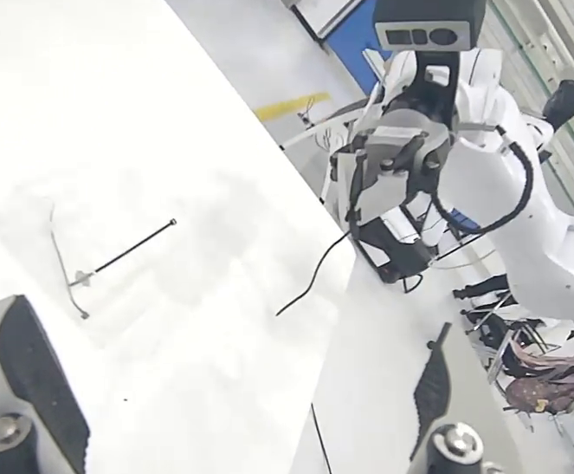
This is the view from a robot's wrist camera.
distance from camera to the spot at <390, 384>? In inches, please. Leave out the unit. 91.7
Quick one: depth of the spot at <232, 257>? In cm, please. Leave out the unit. 46.7
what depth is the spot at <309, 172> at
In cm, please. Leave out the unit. 246.4
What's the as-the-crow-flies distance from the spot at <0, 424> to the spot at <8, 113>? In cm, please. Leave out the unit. 35.1
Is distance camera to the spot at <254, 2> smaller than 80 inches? No.
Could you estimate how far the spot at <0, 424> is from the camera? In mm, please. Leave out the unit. 63
